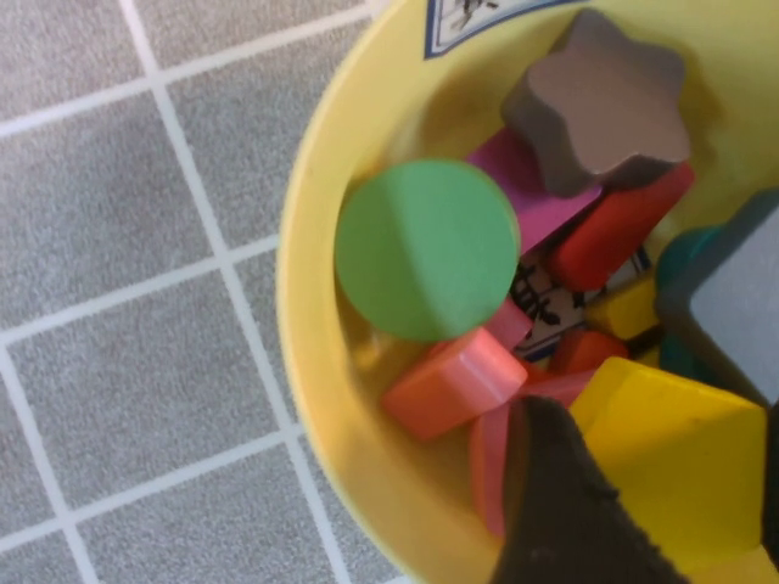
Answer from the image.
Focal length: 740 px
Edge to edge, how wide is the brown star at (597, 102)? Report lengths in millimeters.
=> 32 mm.
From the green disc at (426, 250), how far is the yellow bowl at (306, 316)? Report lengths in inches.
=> 1.1 in.
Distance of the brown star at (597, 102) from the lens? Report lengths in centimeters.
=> 13.3 cm.
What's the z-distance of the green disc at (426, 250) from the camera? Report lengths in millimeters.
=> 131 mm.
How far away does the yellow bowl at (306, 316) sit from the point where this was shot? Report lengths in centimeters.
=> 11.7 cm.
